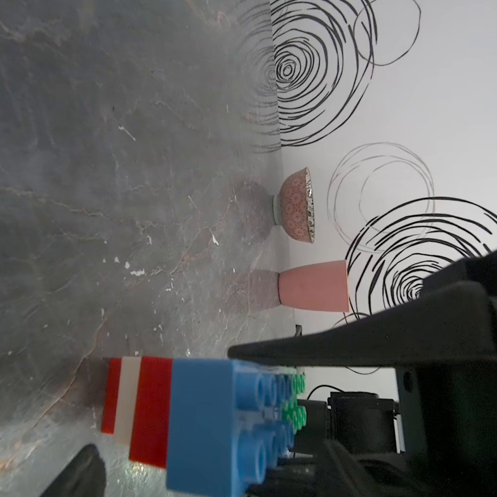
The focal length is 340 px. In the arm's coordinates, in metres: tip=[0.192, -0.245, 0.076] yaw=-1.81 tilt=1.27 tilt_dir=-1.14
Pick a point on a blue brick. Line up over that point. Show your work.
Blue brick: pixel (230, 434)
Where the gripper would land: (208, 449)
Error right in the image ≈ -0.008 m (measured parallel to the ground, though from here the point appears right of the landing spot)
Error up in the image ≈ 0.007 m
Image right, in the arm's axes = (cos(yaw), sin(yaw)) = (cos(-1.81), sin(-1.81)) = (-0.237, -0.972)
Image up, in the arm's axes = (-sin(yaw), cos(yaw)) = (0.972, -0.237)
Move = error right · image right + error up · image up = -0.008 · (-0.237, -0.972) + 0.007 · (0.972, -0.237) = (0.009, 0.006) m
New position = tip + move = (0.192, -0.245) + (0.009, 0.006) = (0.201, -0.239) m
Length of the move = √(0.009² + 0.006²) = 0.011 m
Already lined up (within 0.02 m)? 0.011 < 0.02, so yes
